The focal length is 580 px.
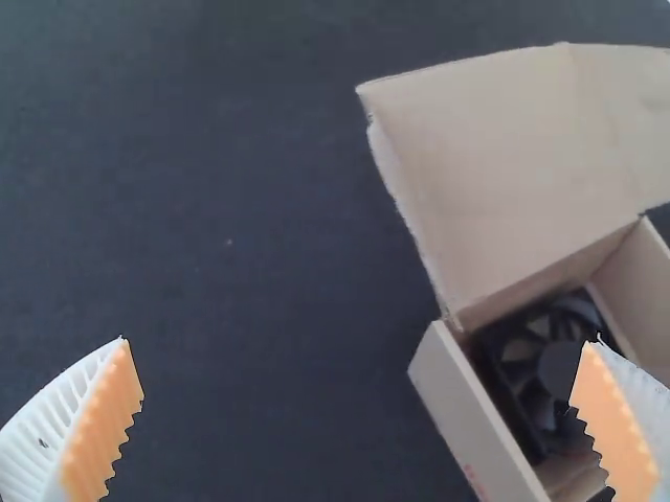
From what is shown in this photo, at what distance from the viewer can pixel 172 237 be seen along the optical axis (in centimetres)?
40.6

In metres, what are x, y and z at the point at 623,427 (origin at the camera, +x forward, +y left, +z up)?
(0.097, -0.051, -0.032)

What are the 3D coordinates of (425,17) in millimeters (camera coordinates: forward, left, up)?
(569, -69, 263)

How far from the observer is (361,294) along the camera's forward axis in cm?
40.0

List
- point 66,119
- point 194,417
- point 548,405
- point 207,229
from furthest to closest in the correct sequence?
1. point 66,119
2. point 207,229
3. point 194,417
4. point 548,405

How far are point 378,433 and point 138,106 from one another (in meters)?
0.346

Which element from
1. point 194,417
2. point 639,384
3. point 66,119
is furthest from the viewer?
point 66,119

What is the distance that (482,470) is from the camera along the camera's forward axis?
12.24 inches

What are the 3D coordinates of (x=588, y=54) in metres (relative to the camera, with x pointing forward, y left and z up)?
(0.331, -0.150, 0.136)

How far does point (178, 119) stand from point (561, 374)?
365mm

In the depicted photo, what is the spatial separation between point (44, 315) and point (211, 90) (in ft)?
0.814

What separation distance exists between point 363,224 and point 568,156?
0.166m

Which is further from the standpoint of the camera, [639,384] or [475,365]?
[475,365]

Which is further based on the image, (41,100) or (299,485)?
(41,100)

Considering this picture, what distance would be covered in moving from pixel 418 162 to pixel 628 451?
0.726ft

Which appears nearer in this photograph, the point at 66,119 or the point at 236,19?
the point at 66,119

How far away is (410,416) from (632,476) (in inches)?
10.95

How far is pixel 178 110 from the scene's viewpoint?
0.468m

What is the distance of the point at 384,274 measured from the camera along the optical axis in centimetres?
40.9

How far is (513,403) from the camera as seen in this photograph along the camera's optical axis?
0.335 metres

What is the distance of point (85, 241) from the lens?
1.302 feet

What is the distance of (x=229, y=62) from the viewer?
0.504 meters

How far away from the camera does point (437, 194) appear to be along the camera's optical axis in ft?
0.983
